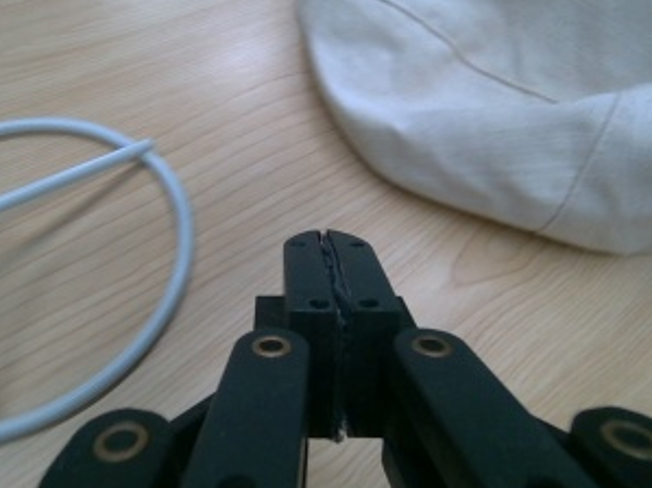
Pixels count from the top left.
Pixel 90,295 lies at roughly 15.9 centimetres from the camera.
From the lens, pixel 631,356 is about 17.1 centimetres away.
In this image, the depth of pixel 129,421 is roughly 5.8 centimetres.
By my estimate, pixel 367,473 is 13.9 centimetres from the camera.
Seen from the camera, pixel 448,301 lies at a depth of 17.5 centimetres.
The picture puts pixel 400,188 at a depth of 20.2 centimetres.
